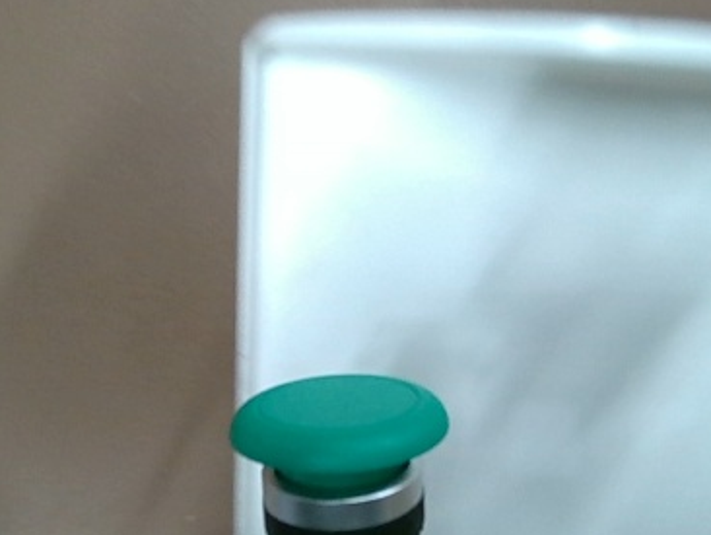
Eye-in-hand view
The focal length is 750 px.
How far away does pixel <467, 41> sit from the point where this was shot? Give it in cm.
26.5
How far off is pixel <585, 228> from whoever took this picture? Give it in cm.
26.4
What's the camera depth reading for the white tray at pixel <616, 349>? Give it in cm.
27.0
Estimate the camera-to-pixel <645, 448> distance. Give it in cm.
27.7
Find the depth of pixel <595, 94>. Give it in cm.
26.4
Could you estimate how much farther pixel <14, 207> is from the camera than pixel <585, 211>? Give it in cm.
4.4
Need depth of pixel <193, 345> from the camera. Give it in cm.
31.2
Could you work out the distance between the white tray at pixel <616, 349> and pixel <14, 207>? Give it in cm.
24.0
